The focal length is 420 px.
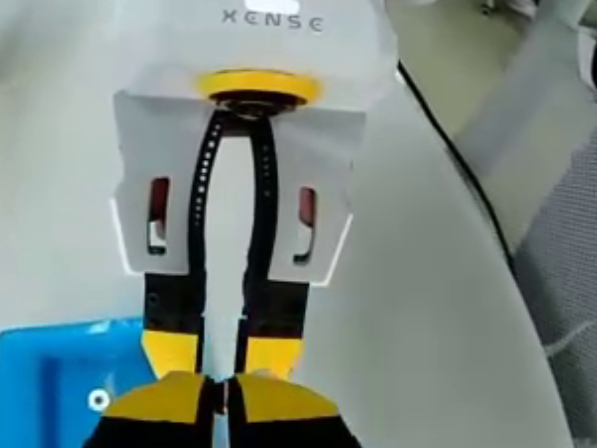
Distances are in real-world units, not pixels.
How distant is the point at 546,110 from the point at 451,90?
4.419 feet

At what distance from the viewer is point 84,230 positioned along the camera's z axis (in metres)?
0.323

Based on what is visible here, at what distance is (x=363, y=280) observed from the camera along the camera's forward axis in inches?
12.17

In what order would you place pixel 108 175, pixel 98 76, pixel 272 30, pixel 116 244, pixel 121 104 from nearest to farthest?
1. pixel 272 30
2. pixel 121 104
3. pixel 116 244
4. pixel 108 175
5. pixel 98 76

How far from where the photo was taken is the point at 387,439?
24.8cm

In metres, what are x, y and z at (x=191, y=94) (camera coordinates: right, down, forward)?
(-0.025, -0.031, 0.095)

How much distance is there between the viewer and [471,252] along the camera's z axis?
321mm

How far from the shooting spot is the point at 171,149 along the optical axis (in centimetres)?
13.5

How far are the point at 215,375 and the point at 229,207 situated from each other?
5.44 inches

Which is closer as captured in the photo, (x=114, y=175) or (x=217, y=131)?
(x=217, y=131)

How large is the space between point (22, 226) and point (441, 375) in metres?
0.369

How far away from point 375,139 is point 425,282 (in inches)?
5.71

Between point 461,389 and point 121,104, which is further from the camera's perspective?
point 461,389

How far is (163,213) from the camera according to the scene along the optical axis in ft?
0.455

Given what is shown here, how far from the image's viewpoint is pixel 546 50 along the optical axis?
273mm

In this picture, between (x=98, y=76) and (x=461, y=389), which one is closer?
(x=461, y=389)

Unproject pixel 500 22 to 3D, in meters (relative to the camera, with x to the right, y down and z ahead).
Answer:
(1.091, -0.978, 1.797)

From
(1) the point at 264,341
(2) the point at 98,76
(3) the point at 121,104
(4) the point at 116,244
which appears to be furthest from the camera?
(2) the point at 98,76

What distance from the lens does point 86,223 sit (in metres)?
0.328

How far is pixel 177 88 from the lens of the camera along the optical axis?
9.2 centimetres

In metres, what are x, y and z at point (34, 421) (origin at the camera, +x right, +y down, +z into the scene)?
(-0.173, 0.144, 0.225)

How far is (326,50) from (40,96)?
0.477 m

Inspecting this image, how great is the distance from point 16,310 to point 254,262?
25.6 cm
